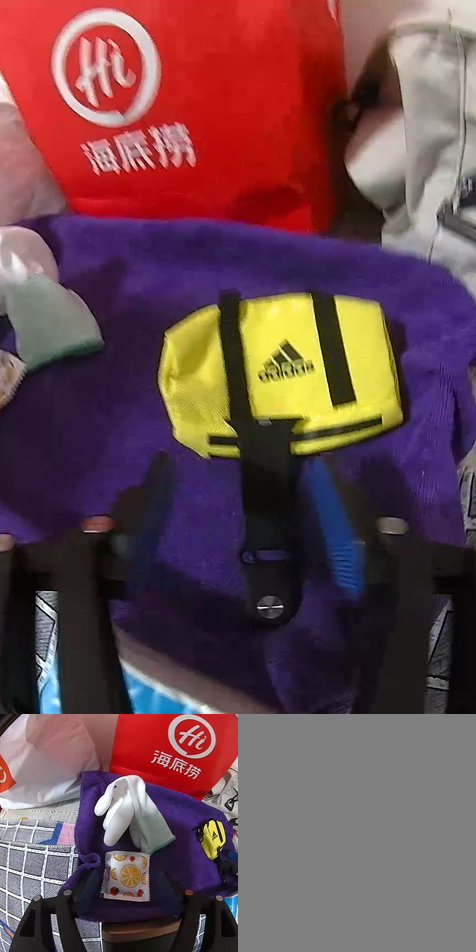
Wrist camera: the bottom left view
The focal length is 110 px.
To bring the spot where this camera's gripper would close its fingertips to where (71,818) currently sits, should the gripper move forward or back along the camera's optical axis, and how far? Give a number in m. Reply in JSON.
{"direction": "forward", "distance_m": 0.044}

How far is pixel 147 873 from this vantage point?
0.465 ft

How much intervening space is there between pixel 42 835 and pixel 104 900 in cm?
13.3

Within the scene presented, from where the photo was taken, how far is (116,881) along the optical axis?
13.0 centimetres

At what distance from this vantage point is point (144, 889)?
13.0 centimetres

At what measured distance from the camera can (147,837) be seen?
0.141 metres

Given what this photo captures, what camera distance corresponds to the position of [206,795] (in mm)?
232

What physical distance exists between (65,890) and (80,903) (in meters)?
0.016

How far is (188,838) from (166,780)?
11.9cm

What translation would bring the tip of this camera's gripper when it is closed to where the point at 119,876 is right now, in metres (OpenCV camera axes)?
(-0.010, 0.010, 0.005)

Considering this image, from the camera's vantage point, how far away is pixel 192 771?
151mm

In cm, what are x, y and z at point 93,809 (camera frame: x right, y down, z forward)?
(-3.4, -3.2, 14.7)

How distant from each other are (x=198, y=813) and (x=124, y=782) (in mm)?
210

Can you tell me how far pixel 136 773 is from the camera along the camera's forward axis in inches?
7.17

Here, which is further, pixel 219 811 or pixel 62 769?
pixel 219 811

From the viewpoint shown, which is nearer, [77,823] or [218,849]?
[77,823]

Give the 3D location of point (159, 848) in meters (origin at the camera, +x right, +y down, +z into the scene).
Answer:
(0.060, 0.023, 0.158)

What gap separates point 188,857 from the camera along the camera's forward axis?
16.7cm

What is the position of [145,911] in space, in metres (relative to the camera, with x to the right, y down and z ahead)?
(0.028, 0.085, 0.098)

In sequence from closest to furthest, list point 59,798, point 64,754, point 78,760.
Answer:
point 64,754, point 78,760, point 59,798

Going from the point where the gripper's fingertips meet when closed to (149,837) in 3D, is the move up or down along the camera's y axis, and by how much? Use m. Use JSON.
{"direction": "up", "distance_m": 0.039}

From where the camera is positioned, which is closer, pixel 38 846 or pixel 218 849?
pixel 38 846

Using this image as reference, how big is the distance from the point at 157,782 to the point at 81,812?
14.9cm

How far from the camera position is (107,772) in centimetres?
17.9

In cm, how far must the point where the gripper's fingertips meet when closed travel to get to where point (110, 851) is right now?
3.6

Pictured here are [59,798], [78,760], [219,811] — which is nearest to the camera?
[78,760]

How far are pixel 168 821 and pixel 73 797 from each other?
17.6cm
